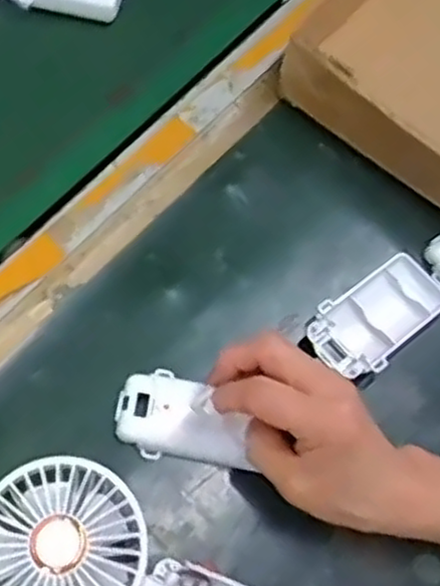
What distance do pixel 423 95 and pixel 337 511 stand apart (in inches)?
22.94

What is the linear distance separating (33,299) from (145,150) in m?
0.138

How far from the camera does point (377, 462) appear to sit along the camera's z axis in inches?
15.41

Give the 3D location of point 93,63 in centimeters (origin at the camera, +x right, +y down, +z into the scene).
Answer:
(-10.9, -19.8, 61.8)

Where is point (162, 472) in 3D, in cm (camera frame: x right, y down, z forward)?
(-3.4, 10.3, 43.7)

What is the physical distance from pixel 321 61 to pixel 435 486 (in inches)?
11.11

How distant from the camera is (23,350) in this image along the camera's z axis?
451 millimetres

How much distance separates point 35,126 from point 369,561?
1.355 feet

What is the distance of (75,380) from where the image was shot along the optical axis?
1.472 feet

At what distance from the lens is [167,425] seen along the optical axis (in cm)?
43.3

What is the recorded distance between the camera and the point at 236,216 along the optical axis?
0.519m

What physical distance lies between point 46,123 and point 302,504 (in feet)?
1.250

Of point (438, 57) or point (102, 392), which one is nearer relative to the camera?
point (102, 392)

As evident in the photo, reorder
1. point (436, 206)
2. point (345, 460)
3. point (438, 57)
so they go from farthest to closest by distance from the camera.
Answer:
point (438, 57) → point (436, 206) → point (345, 460)

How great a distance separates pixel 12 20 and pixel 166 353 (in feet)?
1.049

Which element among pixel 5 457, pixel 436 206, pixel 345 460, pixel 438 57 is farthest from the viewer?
pixel 438 57

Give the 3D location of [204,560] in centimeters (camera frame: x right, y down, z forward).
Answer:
(-0.9, 14.6, 42.1)

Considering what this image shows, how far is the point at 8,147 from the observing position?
0.601m

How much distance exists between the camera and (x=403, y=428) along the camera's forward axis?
18.90 inches

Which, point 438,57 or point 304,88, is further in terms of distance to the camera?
point 438,57

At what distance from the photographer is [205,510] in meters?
0.434

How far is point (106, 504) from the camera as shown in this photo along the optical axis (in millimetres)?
404

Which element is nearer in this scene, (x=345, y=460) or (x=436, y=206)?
(x=345, y=460)
